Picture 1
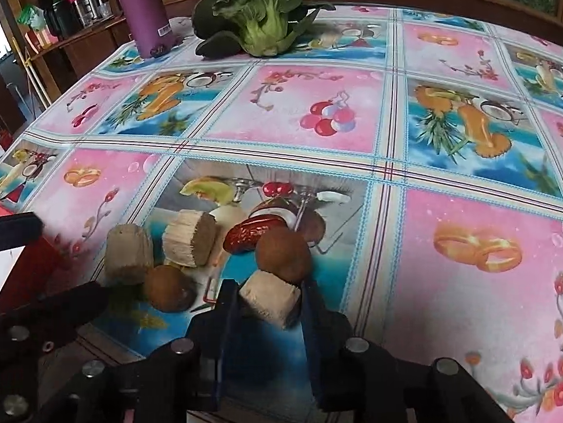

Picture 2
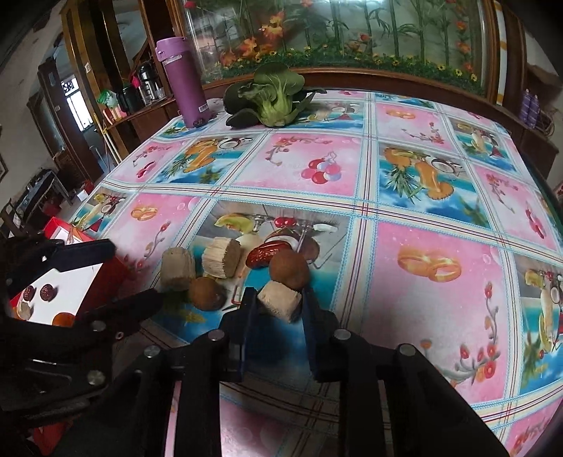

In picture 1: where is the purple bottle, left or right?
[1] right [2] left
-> 2
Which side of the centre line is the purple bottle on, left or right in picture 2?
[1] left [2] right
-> 1
